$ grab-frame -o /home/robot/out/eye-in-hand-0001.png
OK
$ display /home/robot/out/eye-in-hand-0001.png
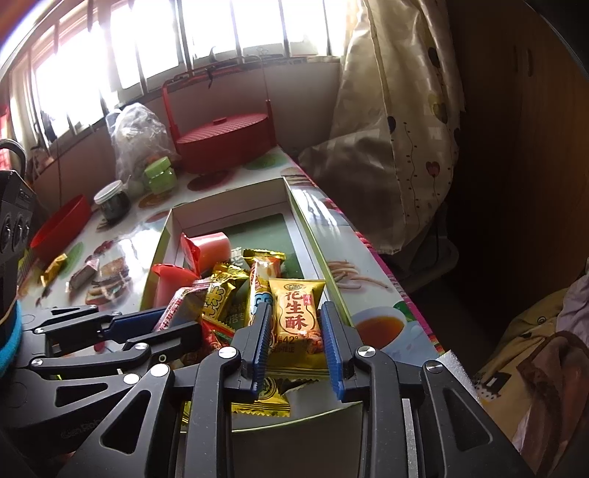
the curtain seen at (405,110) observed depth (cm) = 42
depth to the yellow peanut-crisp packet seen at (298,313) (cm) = 12
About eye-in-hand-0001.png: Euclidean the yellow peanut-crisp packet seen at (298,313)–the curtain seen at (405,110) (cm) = 55
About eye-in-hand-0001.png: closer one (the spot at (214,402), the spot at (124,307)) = spot at (214,402)
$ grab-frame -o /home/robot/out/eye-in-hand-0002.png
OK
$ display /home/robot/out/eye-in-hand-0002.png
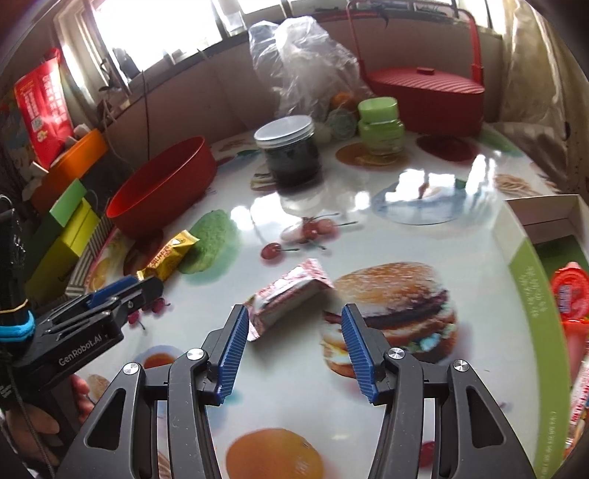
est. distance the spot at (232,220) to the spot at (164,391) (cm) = 21
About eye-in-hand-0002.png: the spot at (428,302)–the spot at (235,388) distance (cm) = 15
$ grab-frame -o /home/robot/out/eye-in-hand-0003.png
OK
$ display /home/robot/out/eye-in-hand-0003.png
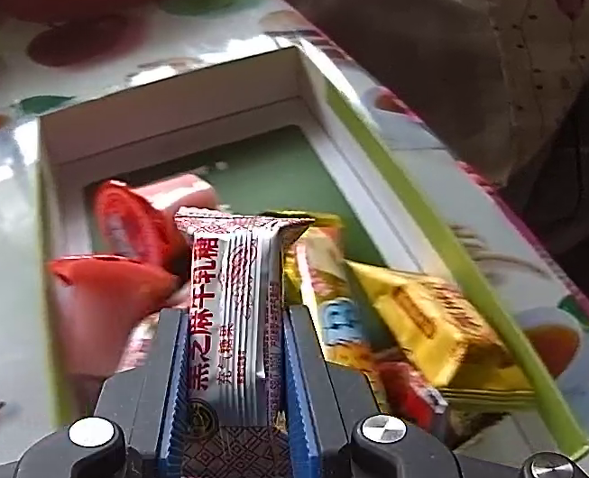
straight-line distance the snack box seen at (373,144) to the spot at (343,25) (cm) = 43
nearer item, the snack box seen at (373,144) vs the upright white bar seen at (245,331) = upright white bar
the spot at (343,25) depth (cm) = 61
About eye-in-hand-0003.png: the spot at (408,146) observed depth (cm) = 29
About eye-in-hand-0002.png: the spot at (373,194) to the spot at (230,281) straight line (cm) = 16
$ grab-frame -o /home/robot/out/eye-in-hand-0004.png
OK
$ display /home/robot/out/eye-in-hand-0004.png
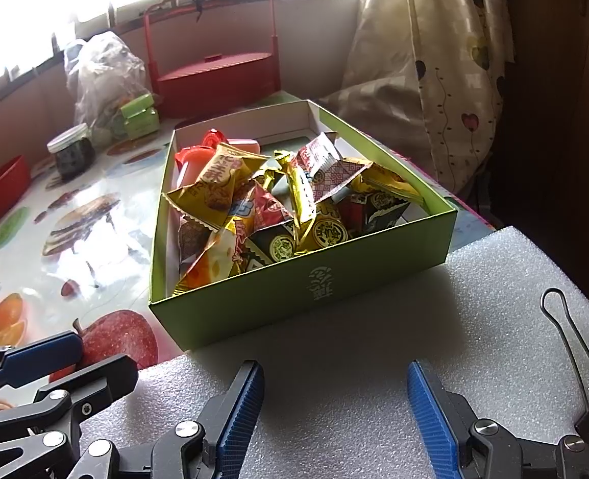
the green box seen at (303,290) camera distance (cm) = 14
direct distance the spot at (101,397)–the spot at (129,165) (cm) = 32
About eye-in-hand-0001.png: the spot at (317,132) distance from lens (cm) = 64
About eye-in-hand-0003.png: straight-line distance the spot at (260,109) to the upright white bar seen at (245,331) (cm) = 22
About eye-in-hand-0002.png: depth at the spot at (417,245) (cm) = 16
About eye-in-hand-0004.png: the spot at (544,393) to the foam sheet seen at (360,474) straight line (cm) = 9
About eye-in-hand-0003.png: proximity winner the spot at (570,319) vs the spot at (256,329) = spot at (256,329)
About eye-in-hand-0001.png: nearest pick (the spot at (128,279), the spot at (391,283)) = spot at (391,283)
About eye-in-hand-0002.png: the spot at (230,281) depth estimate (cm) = 19
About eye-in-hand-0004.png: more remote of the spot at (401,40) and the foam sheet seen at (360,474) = spot at (401,40)
